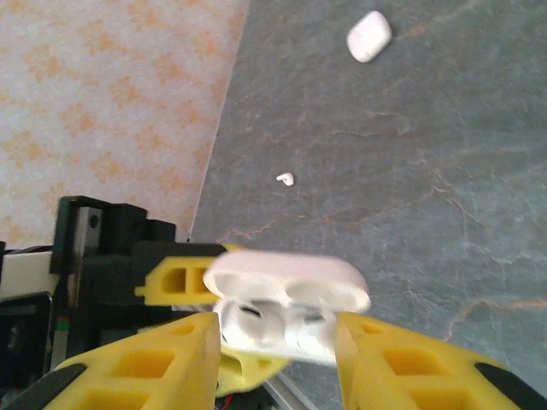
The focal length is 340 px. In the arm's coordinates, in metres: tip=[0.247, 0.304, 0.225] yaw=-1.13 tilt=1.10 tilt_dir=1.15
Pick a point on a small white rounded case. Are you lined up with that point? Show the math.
Small white rounded case: pixel (279, 305)
Spot straight below the gripper: (533, 310)
Gap right in the picture ≈ -0.026 m
Gap up in the picture ≈ 0.006 m
Picture right, in the arm's axes = (cos(yaw), sin(yaw)) = (cos(-1.13), sin(-1.13)) = (0.427, -0.904)
Picture up, in the arm's axes = (-sin(yaw), cos(yaw)) = (0.904, 0.427)
Move = gap right × picture right + gap up × picture up = -0.026 × (0.427, -0.904) + 0.006 × (0.904, 0.427) = (-0.006, 0.026) m
Target = tip + move = (0.247, 0.304) + (-0.006, 0.026) = (0.241, 0.330) m
Length of the move = √((-0.006)² + 0.026²) = 0.027 m
Lined up (within 0.02 m)? 0.027 ≥ 0.02, so no
